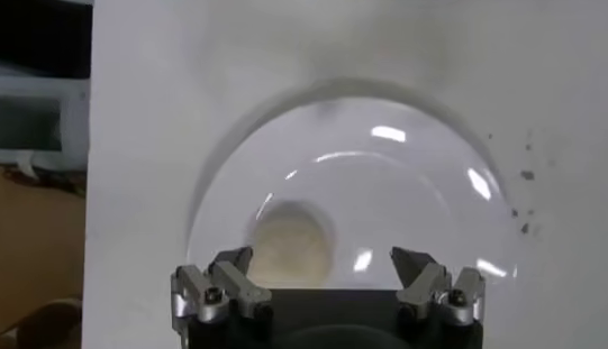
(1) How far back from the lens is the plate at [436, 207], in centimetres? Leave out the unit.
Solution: 37.3
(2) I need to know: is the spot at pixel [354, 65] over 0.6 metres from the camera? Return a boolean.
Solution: false
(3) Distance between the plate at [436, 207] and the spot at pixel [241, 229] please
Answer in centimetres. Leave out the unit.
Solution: 19.7
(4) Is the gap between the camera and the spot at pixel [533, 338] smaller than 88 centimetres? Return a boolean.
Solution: true
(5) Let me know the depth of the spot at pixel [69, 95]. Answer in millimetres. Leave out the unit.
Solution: 815
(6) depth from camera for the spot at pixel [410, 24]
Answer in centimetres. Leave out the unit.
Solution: 37.1
